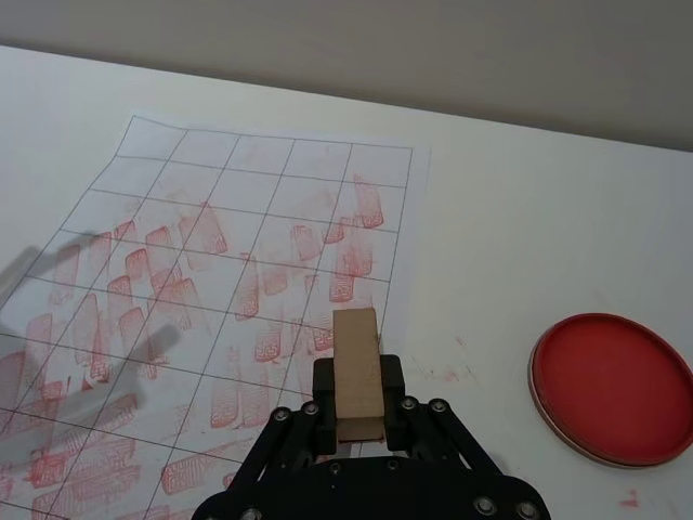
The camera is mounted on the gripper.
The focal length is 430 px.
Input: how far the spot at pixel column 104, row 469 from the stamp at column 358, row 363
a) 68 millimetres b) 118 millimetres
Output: b
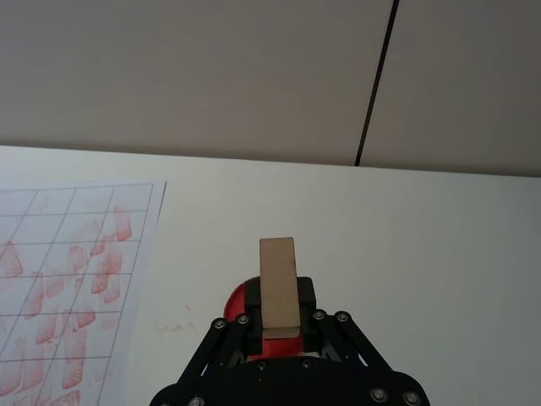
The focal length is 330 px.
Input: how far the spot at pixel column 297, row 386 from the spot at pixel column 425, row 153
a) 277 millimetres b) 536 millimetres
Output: a
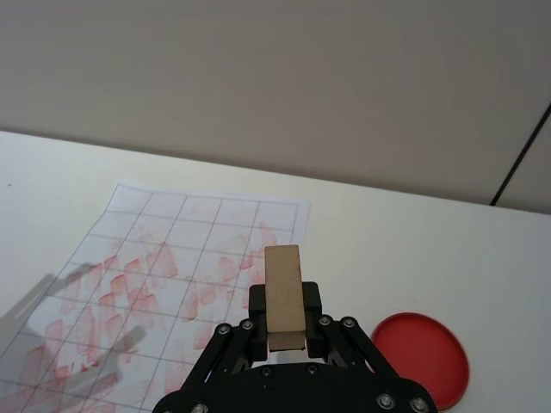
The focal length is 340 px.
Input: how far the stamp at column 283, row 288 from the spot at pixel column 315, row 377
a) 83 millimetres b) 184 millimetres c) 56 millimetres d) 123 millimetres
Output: c
